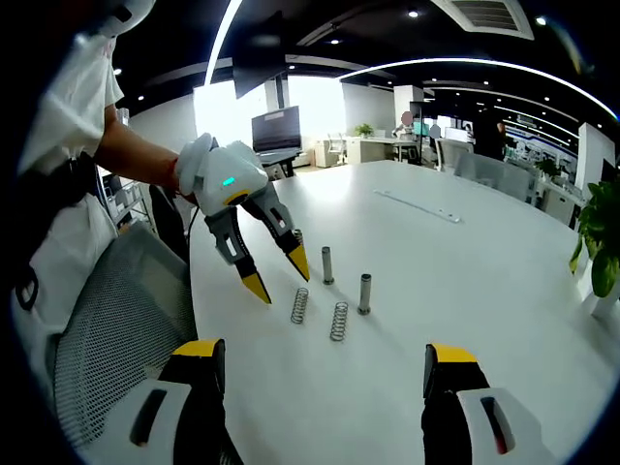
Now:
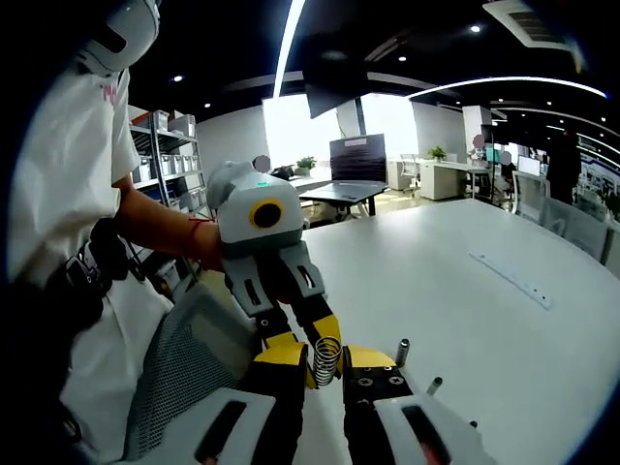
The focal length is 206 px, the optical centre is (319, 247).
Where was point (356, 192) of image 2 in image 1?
[273, 158]
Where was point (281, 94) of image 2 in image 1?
[212, 82]
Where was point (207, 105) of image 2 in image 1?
[141, 97]
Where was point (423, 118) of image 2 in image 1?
[353, 98]
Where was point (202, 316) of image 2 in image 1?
[144, 246]
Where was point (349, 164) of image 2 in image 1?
[268, 138]
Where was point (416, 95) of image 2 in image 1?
[346, 76]
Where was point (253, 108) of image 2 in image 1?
[184, 97]
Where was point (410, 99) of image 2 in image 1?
[340, 80]
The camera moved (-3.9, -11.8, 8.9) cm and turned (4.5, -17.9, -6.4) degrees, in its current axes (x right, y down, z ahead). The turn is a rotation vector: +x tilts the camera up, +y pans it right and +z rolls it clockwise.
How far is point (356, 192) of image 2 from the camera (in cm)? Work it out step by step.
In image 1: (273, 158)
Lens distortion: too large to triangulate
Depth ≈ 83.8 cm
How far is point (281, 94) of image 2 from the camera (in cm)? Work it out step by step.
In image 1: (212, 82)
Lens distortion: too large to triangulate
Depth ≈ 328.6 cm
